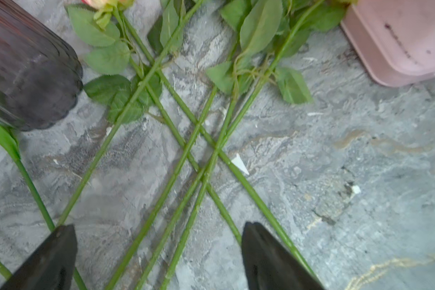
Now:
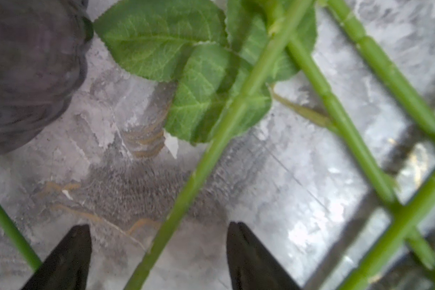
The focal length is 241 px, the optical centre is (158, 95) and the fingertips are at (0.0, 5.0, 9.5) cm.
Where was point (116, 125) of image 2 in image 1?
[86, 127]
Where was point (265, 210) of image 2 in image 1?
[144, 159]
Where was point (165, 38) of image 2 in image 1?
[110, 90]
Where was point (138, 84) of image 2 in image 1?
[98, 109]
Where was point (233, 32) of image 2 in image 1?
[132, 88]
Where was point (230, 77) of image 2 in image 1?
[129, 101]
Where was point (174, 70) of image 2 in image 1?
[111, 100]
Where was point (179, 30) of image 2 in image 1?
[115, 88]
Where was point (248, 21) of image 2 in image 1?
[138, 85]
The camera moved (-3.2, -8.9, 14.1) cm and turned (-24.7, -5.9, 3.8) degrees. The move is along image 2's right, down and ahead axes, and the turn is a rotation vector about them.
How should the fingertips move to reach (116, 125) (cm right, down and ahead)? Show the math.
In image 1: (86, 127)
Lens distortion: small
Corrected for the turn = (86, 127) rotated by (24.7, 5.9, -3.8) degrees = (110, 25)
Disparity in y = 25 - 125 = -100 px
Pixels from centre = 25 - 95 = -70 px
Depth = (focal length * move down - pixels from centre * move ahead) / disparity = (241 * (-8.9) - (-70) * 14.1) / (-100) = (-2144.9 - (-987)) / (-100) = -1157.9 / (-100) = 11.6 cm
Right of the camera = (x - centre x) * depth / focal length = (116 - 158) * 11.6 / 241 = -2.0 cm
Down from the camera = (y - centre y) * depth / focal length = (125 - 95) * 11.6 / 241 = 1.4 cm
Offset = (right, down, depth) - fingertips = (-2.0, 1.4, 11.6) - (0.0, 5.0, 9.5) = (-2.0, -3.6, 2.1) cm
Between the fingers? no
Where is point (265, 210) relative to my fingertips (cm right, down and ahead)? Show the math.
In image 1: (144, 159)
Lens distortion: small
Corrected for the turn = (144, 159) rotated by (24.7, 5.9, -3.8) degrees = (170, 53)
Disparity in y = 53 - 210 = -157 px
Pixels from centre = 53 - 95 = -42 px
Depth = (focal length * move down - pixels from centre * move ahead) / disparity = (241 * (-8.9) - (-42) * 14.1) / (-157) = (-2144.9 - (-592.2)) / (-157) = -1552.7 / (-157) = 9.9 cm
Right of the camera: about 4.4 cm
Down from the camera: about 4.4 cm
Offset = (right, down, depth) - fingertips = (4.4, 4.4, 9.9) - (0.0, 5.0, 9.5) = (4.4, -0.6, 0.4) cm
Between the fingers? maybe
